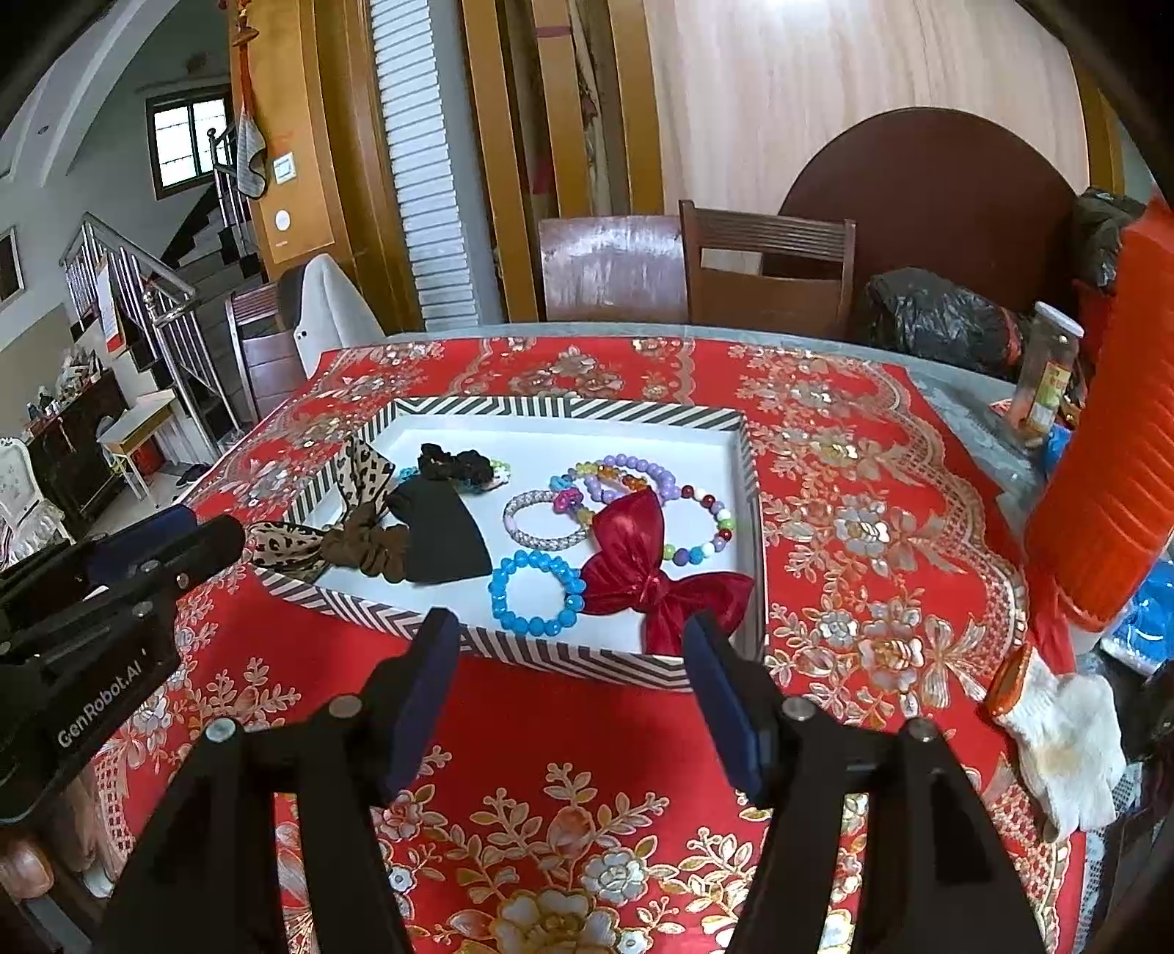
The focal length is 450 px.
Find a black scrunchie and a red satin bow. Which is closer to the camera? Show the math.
Black scrunchie: pixel (438, 465), depth ≈ 31.2 cm
Red satin bow: pixel (625, 577), depth ≈ 25.1 cm
Compare the depths: 25.1 < 31.2
Answer: red satin bow
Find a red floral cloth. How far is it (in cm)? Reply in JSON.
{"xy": [556, 820], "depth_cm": 16.7}
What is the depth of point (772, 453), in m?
0.354
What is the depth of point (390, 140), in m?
0.836
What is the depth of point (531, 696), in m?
0.219
